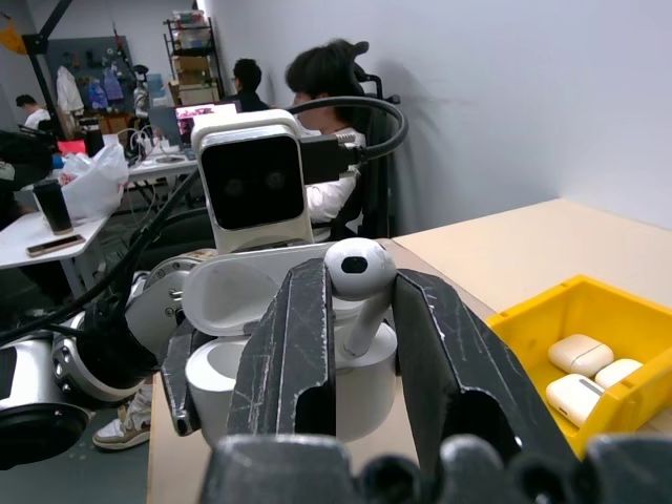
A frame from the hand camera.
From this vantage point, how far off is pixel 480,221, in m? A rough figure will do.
0.77 m
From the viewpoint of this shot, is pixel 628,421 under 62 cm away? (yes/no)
yes
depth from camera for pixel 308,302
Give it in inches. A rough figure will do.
3 in
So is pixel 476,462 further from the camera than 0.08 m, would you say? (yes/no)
no
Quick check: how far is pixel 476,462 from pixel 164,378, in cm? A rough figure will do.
12 cm
